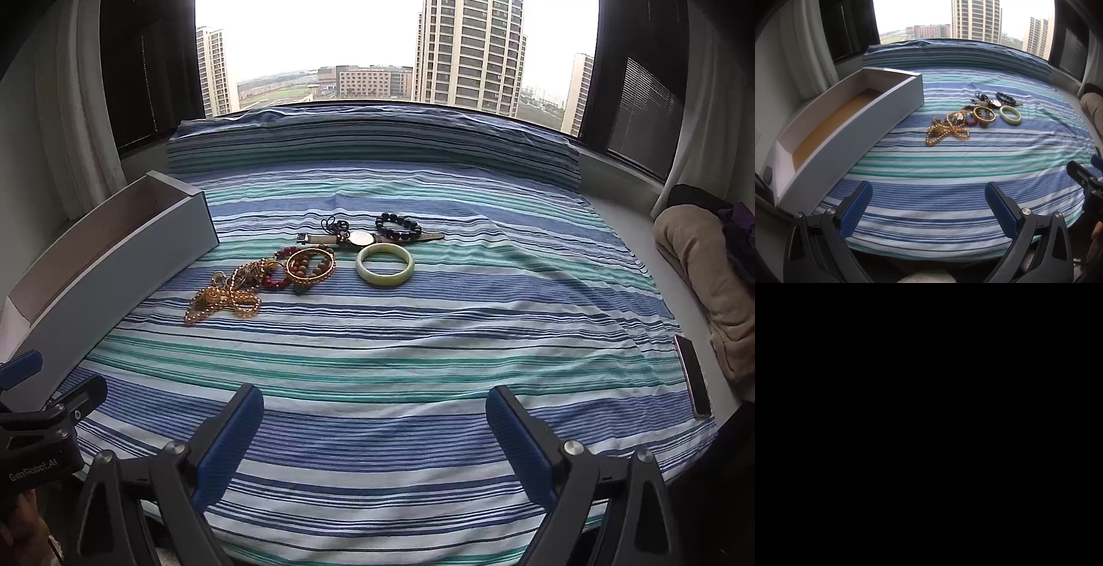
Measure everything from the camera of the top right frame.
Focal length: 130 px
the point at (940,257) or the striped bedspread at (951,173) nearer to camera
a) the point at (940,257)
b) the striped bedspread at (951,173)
a
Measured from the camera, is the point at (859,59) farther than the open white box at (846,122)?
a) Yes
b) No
a
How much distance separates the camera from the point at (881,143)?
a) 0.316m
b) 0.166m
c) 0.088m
a
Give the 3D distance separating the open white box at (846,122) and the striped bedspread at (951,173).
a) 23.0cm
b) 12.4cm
a
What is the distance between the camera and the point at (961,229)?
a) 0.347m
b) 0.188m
b
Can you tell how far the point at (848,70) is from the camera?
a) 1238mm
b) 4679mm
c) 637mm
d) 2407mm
c
